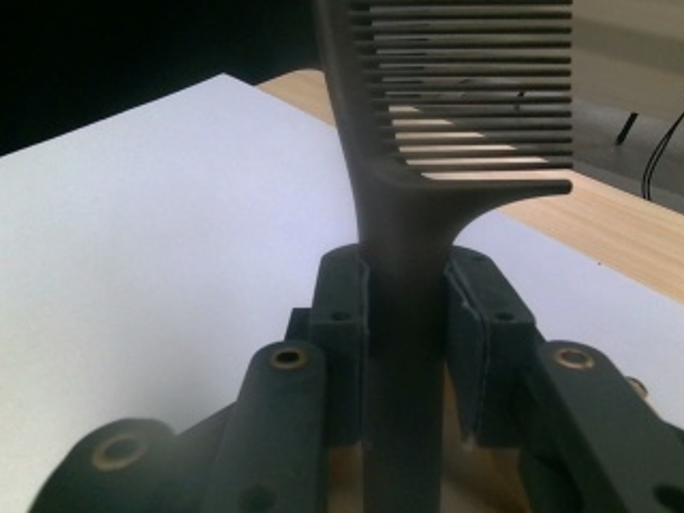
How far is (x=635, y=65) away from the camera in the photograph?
113.2 centimetres

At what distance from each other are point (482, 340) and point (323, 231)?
207mm

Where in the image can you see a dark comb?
(449, 161)

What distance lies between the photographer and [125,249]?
0.928 feet

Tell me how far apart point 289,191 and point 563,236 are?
0.179 metres

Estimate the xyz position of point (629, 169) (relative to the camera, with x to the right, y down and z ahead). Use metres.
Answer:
(0.926, -0.279, 1.450)

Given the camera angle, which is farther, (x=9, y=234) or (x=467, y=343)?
(x=9, y=234)

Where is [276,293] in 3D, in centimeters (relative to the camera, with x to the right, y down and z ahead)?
(-3.4, 2.0, 24.4)

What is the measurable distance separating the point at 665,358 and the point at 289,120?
0.309 m

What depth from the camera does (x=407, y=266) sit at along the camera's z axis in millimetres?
88

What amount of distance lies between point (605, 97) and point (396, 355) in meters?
1.411

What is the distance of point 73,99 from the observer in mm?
534

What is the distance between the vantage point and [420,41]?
8.9 cm

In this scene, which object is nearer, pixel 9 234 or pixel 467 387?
pixel 467 387

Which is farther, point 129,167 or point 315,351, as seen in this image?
point 129,167

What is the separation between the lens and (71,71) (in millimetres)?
526

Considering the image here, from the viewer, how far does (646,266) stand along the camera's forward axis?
0.261m

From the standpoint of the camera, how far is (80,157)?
373 millimetres
